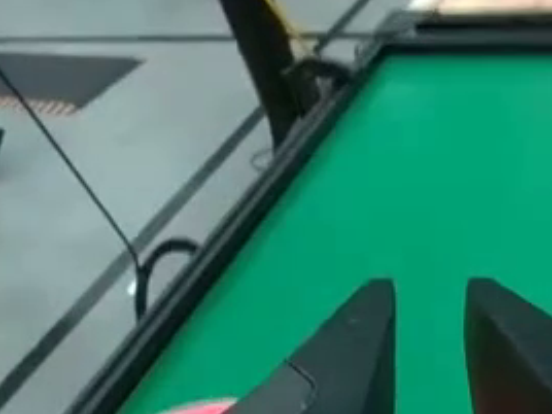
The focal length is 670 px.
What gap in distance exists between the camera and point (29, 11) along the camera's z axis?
15.678 ft

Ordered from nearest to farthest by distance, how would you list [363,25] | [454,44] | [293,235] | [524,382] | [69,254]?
[524,382]
[293,235]
[454,44]
[69,254]
[363,25]

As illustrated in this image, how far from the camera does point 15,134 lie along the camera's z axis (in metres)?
3.257

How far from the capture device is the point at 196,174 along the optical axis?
2508mm

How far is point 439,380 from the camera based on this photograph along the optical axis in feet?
1.268

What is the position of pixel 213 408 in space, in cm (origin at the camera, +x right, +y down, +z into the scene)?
(-3.1, 10.5, 35.6)

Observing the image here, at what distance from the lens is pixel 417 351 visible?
1.346 ft

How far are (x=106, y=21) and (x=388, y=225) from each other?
13.076ft

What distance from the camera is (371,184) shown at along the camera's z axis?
22.07 inches

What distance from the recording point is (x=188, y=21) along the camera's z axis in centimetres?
381.2

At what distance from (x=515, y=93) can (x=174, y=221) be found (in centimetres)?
181.2

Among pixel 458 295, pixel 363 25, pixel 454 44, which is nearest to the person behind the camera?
pixel 458 295

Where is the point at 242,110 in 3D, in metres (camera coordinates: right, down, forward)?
(-0.129, -0.401, 2.812)

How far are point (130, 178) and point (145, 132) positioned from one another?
335 mm

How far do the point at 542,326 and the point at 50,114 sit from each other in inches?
136.38

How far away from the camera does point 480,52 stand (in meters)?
0.682

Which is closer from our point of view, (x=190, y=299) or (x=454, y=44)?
(x=190, y=299)

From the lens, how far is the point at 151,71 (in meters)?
3.422

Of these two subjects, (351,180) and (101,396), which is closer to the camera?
(101,396)

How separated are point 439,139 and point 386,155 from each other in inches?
1.99

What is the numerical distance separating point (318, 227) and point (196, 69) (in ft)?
9.335

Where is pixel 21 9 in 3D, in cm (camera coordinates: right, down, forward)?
(-172.8, -136.7, 487.7)

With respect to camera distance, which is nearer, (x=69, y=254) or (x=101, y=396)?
(x=101, y=396)
